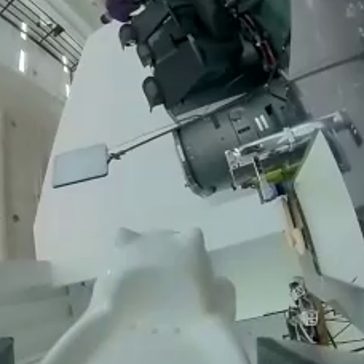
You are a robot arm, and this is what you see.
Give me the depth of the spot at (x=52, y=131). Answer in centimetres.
655.0 cm.
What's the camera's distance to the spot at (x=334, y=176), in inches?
17.7 in.
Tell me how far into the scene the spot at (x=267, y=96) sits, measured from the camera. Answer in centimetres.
171.5 cm.
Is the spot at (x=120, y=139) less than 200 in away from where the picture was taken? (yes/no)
Yes.
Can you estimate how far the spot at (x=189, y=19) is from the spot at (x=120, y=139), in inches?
56.4 in.
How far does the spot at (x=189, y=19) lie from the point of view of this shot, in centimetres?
179.4 cm.
